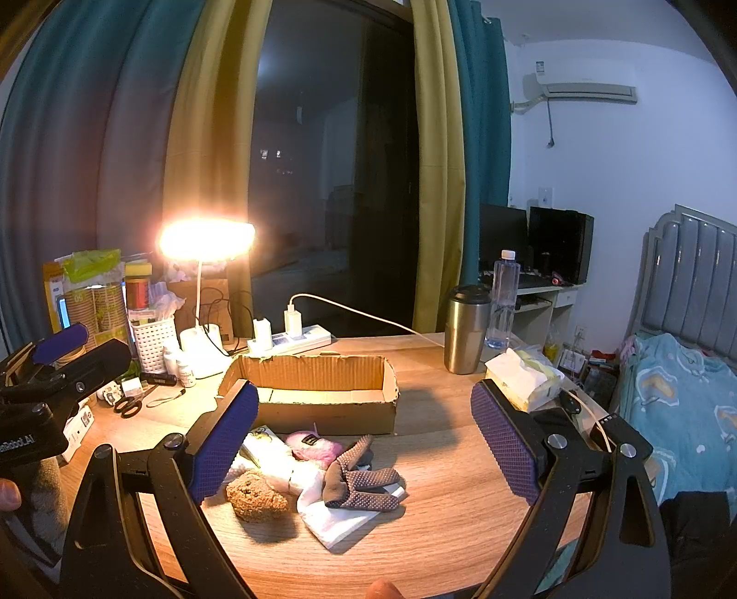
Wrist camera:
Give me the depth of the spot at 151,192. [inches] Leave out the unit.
23.0

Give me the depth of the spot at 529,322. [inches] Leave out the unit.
57.9

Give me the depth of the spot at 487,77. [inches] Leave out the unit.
48.1

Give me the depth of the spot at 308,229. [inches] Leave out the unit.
40.1

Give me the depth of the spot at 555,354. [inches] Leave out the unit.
65.0

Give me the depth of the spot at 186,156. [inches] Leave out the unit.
21.5

